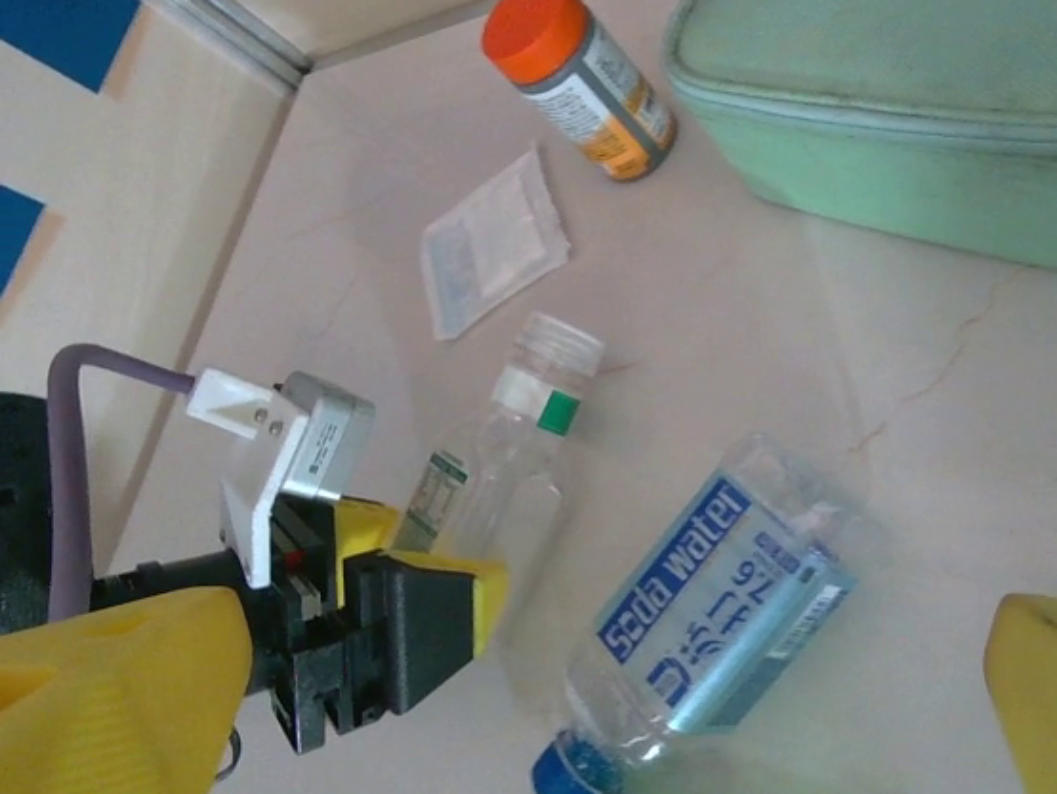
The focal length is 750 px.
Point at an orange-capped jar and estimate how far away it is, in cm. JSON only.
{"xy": [544, 41], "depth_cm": 34.0}
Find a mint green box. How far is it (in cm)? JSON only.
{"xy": [981, 79], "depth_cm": 22.8}
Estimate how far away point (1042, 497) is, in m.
0.259
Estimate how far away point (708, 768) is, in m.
0.290
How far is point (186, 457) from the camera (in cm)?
59.6
